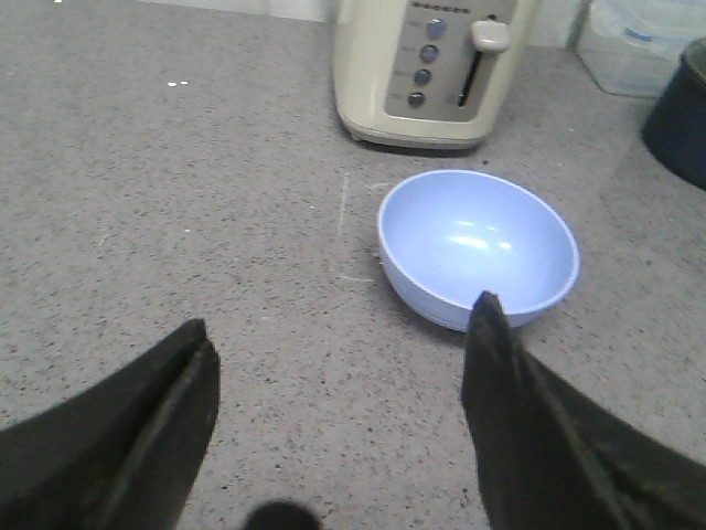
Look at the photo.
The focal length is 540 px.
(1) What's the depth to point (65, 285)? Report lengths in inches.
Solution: 14.0 in.
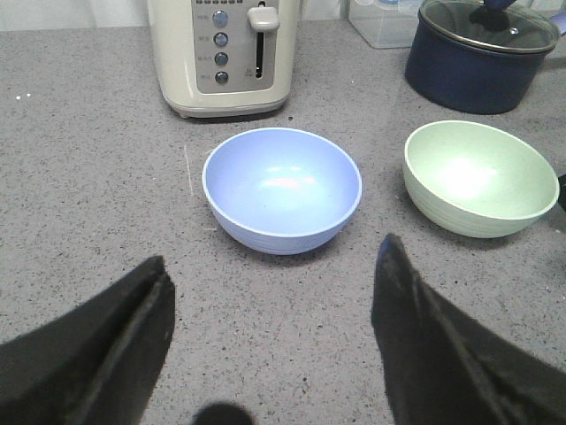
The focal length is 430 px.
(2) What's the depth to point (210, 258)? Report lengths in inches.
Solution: 14.3 in.
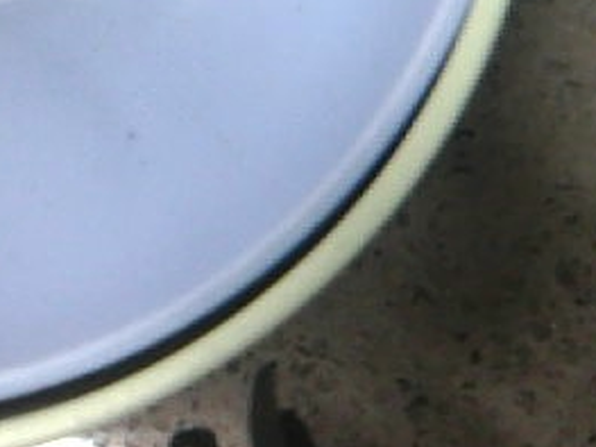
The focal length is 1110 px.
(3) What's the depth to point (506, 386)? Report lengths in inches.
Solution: 6.3 in.
